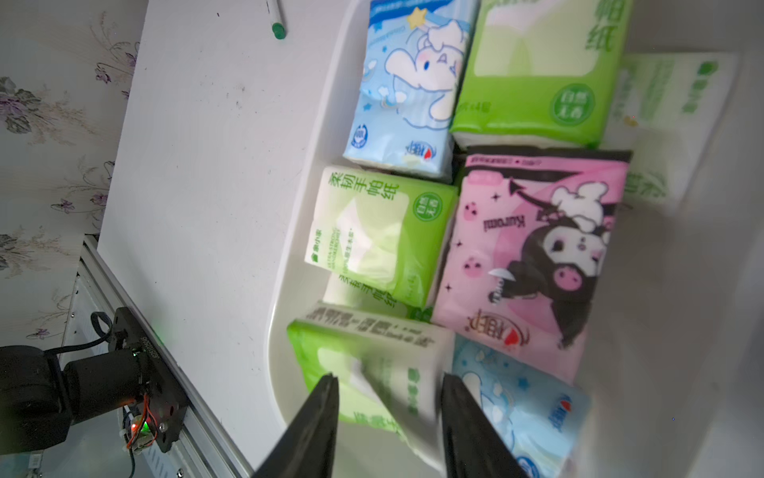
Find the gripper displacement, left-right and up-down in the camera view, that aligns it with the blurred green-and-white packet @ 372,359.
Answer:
Left by 0.4 cm / up by 1.1 cm
